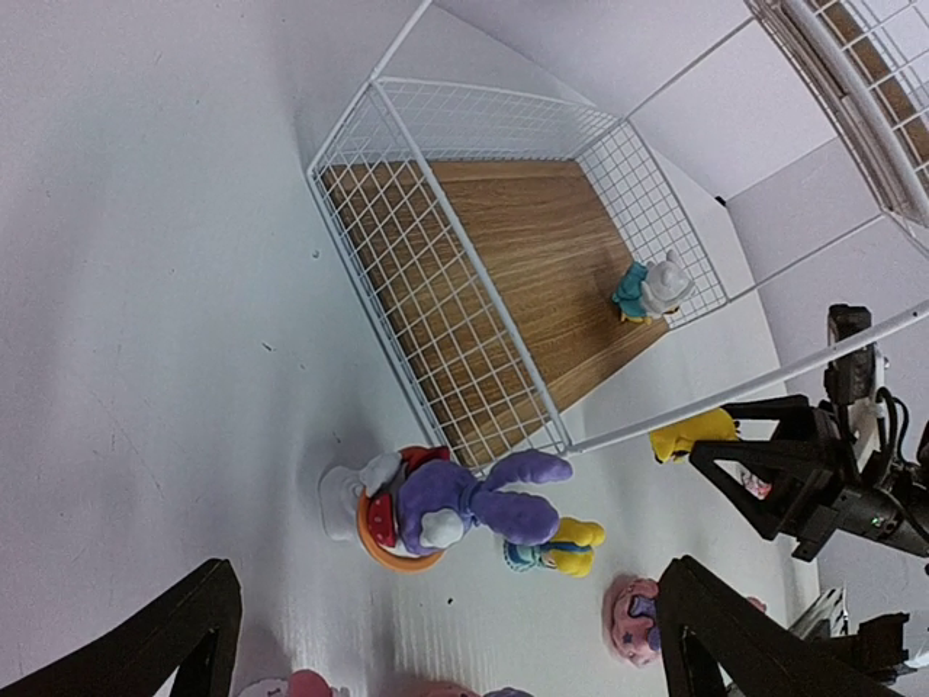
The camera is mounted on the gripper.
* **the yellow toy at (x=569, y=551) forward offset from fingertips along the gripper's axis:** 4.0 inches
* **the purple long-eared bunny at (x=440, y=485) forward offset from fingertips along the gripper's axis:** 2.7 inches
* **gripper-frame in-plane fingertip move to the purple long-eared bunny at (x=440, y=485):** left: 0.1 inches, down: 1.2 inches
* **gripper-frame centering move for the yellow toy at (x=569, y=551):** right: 2.4 inches, down: 4.2 inches
